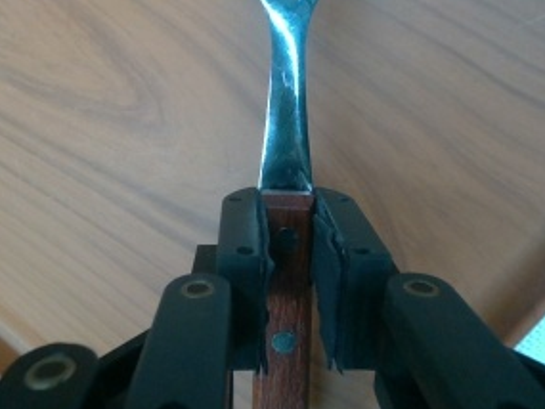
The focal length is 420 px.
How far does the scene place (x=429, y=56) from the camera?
117 millimetres

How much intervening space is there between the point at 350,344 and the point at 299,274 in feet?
0.072

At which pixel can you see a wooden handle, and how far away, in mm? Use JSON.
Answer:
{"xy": [285, 283], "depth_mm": 96}

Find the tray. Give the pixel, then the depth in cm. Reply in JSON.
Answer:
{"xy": [56, 92], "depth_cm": 14.4}

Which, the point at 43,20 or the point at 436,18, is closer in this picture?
the point at 436,18

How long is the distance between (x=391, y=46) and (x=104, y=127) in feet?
0.318

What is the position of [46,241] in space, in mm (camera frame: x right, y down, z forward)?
(-86, 14, 154)

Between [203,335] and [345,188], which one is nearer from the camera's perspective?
[203,335]

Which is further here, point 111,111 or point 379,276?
point 111,111

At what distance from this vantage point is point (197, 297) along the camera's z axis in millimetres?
68

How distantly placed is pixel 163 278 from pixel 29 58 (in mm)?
93

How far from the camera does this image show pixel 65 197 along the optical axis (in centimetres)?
14.9

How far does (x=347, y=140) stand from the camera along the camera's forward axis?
12.5 cm

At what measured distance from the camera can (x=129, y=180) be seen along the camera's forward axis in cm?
14.3

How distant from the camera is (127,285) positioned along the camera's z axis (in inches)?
5.90

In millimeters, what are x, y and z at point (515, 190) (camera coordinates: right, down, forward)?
(67, -4, 118)

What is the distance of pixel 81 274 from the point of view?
15.3cm

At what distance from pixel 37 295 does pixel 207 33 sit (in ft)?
0.391

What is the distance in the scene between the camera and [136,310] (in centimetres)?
15.0
